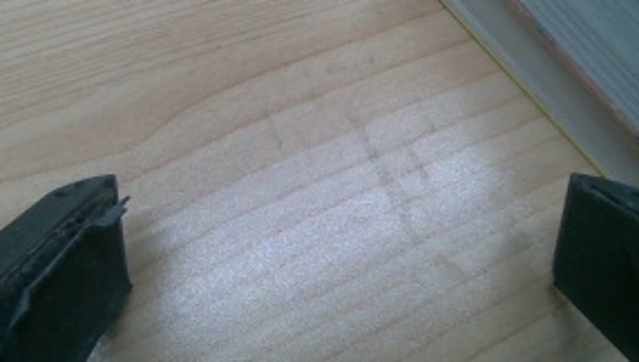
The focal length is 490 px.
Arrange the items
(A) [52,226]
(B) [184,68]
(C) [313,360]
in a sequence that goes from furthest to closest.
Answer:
(B) [184,68]
(C) [313,360]
(A) [52,226]

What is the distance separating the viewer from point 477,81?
0.123 metres

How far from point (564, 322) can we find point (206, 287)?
0.241 feet

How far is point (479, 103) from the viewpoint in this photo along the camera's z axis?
120 mm

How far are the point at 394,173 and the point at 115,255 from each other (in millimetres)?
62

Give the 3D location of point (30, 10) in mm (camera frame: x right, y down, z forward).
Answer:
(-76, -45, 121)

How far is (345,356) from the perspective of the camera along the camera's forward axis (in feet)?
0.317

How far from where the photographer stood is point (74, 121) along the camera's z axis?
110 mm

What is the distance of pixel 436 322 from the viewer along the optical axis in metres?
0.101

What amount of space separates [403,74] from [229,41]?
0.045 metres

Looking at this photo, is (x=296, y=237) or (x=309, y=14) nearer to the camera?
(x=296, y=237)

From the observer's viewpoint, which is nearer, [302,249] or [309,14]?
[302,249]

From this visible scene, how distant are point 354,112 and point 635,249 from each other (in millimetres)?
63

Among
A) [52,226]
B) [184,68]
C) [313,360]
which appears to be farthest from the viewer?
[184,68]

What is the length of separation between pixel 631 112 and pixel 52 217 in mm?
106

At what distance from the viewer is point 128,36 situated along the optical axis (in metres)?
0.120

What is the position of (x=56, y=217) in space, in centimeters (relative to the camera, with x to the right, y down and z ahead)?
(-3.9, 0.5, 6.9)

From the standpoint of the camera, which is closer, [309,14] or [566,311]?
[566,311]

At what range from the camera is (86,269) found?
0.072 meters

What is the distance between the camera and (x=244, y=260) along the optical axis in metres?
0.102

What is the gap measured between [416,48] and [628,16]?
0.153 feet

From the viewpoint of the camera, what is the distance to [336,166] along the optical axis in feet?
0.365

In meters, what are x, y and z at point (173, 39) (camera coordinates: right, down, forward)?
(-0.038, -0.036, 0.121)
